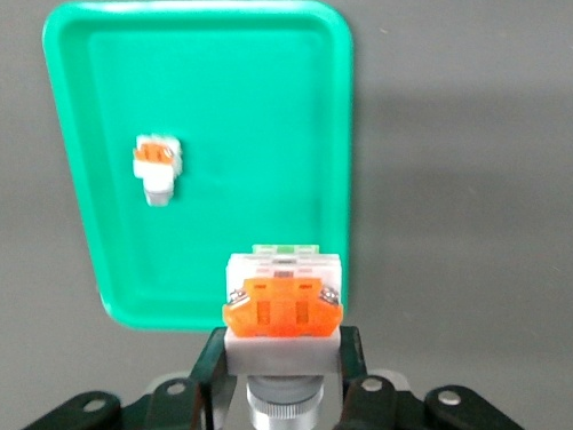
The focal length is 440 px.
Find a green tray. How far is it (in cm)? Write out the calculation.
Location: (246, 79)
Edges: (197, 1), (200, 329)
Size in pixels = sqrt((200 - 197)^2 + (329 - 1)^2) = 328 px
Actual size: about 33.1 cm
Depth = focal length * actual size / size in pixels = 440 * 33.1 / 328 = 44.4 cm
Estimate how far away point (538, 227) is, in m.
0.45
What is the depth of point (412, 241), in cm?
46.4
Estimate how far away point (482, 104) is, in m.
0.41
